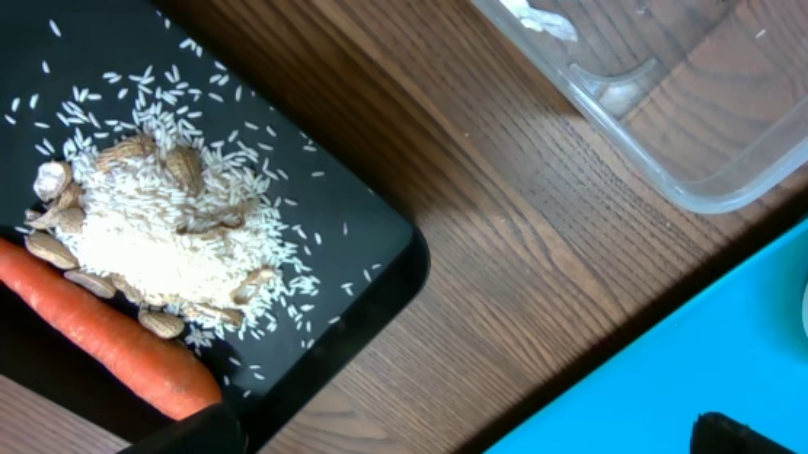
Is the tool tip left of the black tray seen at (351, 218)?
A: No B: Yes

A

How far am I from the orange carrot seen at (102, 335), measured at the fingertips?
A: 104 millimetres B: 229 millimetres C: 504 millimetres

B

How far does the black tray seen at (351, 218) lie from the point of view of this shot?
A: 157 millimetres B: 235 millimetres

B

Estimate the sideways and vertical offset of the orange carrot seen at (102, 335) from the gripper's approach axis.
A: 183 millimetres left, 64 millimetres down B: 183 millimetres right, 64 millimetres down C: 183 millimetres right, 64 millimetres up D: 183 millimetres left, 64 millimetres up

A

